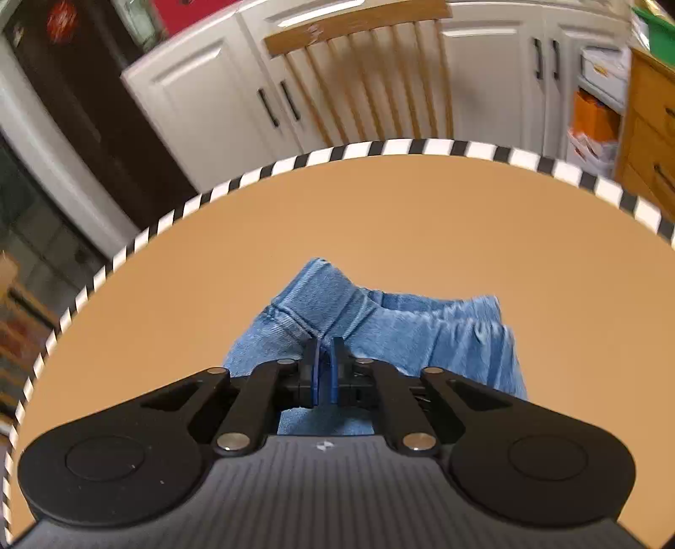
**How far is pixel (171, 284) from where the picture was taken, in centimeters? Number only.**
28

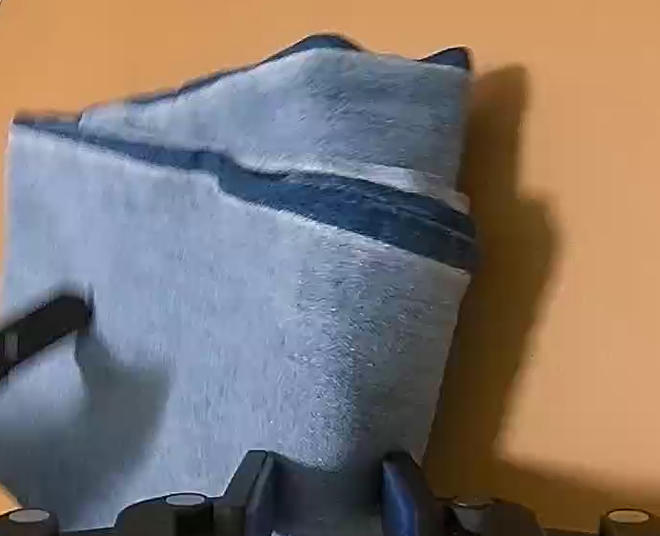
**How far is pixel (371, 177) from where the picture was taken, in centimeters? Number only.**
14

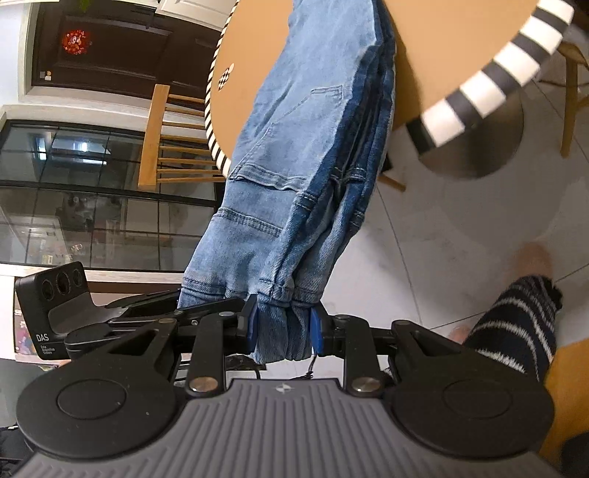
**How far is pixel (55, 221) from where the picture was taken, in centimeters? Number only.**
142

